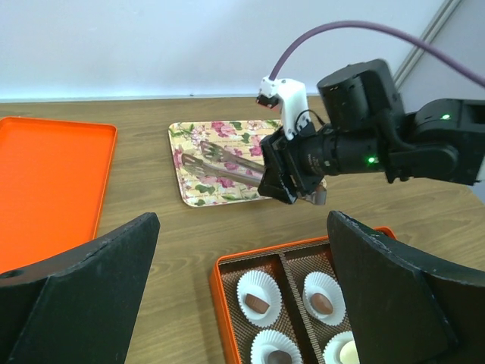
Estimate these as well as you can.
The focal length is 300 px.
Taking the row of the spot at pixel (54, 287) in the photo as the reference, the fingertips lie above it.
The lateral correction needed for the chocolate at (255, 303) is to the right.
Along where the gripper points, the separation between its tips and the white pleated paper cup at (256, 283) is 3.4 inches.
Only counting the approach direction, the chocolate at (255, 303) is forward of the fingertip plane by 2.2 inches.
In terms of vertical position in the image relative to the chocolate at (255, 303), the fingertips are further up.
